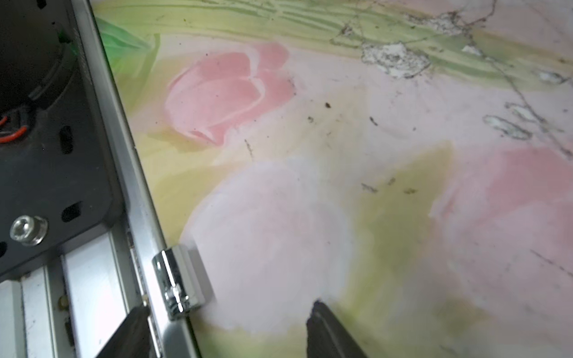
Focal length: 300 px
From this vantage point, how far off is the surface at (569, 174)? (in inches)
5.1 in
Depth estimate for the surface at (58, 12), please. (in inches)
6.1 in
distance camera the surface at (316, 155)
(in inches)
5.2 in
I'm checking: the surface at (255, 352) further than 9 in from the camera? (yes/no)
no
Can you tell how far the surface at (9, 281) is from the camera? (in inches)
4.2 in
Please report the distance between the lens and the surface at (340, 176). (in inches)
5.1 in
Please report the distance between the lens and the surface at (541, 188). (in inches)
5.1 in
